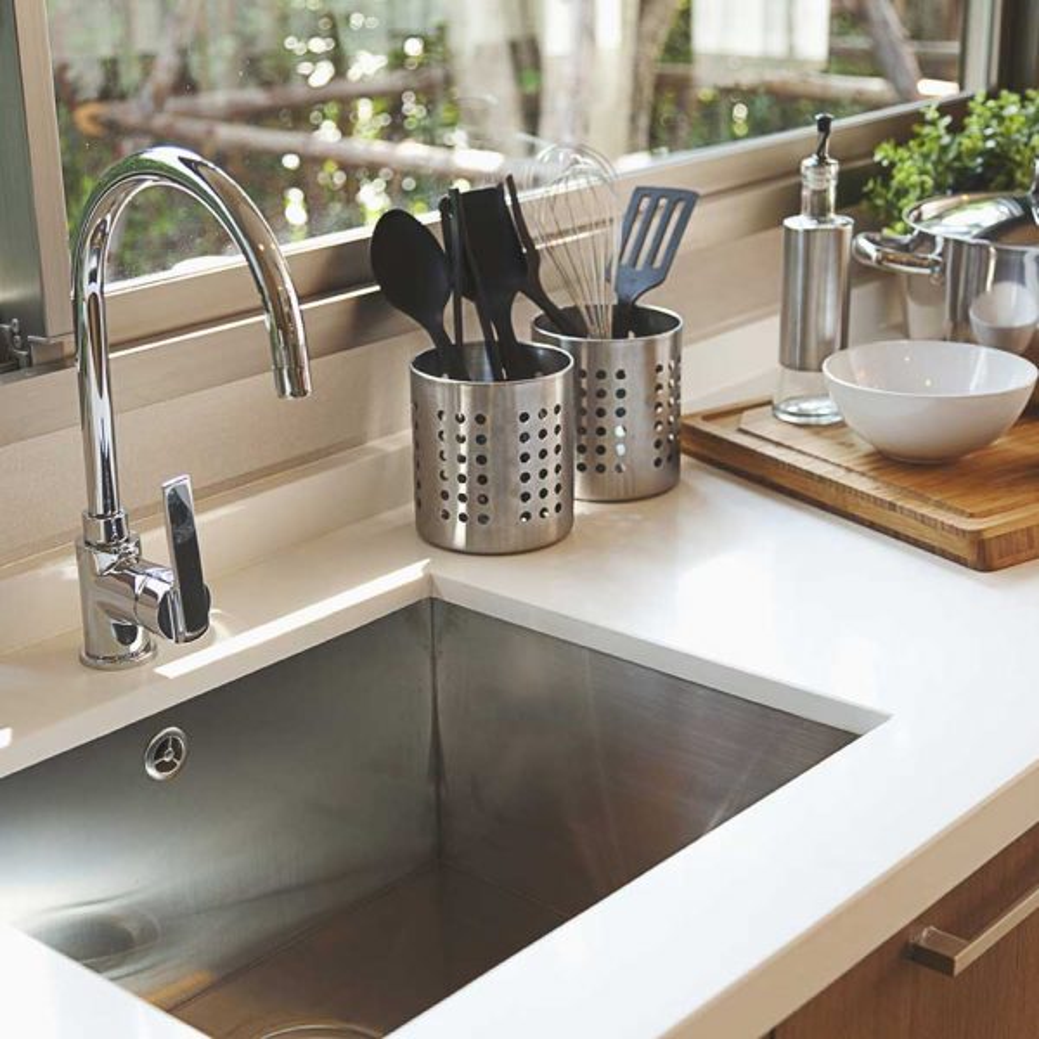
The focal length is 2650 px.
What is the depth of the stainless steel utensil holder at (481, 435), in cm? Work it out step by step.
Endpoints: (480, 341), (480, 555)
Real span ≈ 14.5 cm
Span in pixels = 555 - 341 = 214 px
Depth = focal length * real span / span in pixels = 2650 * 14.5 / 214 = 179.6 cm
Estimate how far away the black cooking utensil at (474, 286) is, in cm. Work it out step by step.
Endpoints: (448, 190), (496, 381)
Real span ≈ 13.6 cm
Span in pixels = sqrt((496 - 448)^2 + (381 - 190)^2) = 197 px
Depth = focal length * real span / span in pixels = 2650 * 13.6 / 197 = 182.9 cm
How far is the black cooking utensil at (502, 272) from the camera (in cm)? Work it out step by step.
Endpoints: (486, 188), (511, 380)
Real span ≈ 13.6 cm
Span in pixels = sqrt((511 - 486)^2 + (380 - 188)^2) = 194 px
Depth = focal length * real span / span in pixels = 2650 * 13.6 / 194 = 185.8 cm
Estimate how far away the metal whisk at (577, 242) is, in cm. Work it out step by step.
Endpoints: (586, 147), (586, 334)
Real span ≈ 14.1 cm
Span in pixels = 334 - 147 = 187 px
Depth = focal length * real span / span in pixels = 2650 * 14.1 / 187 = 199.8 cm
